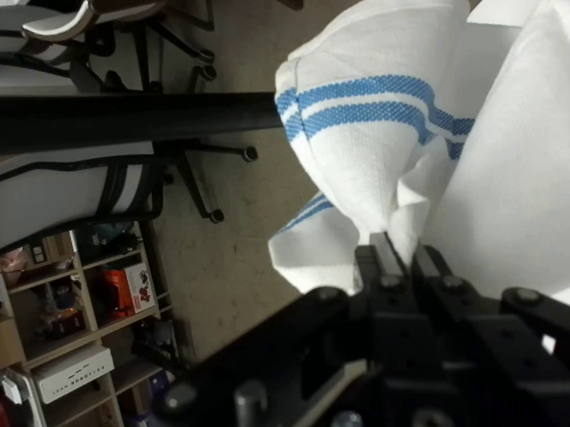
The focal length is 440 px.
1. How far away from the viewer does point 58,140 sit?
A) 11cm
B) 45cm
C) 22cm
C)
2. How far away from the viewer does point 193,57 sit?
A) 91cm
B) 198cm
B)
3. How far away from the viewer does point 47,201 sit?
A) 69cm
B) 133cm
B)
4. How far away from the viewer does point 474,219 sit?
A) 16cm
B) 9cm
A)
